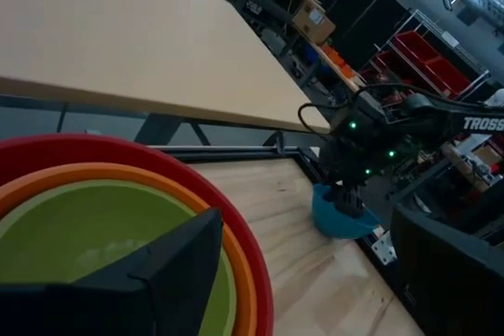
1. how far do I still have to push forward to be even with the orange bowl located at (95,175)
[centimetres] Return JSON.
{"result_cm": 15.4}
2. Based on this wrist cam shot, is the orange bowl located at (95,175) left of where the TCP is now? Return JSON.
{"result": true}
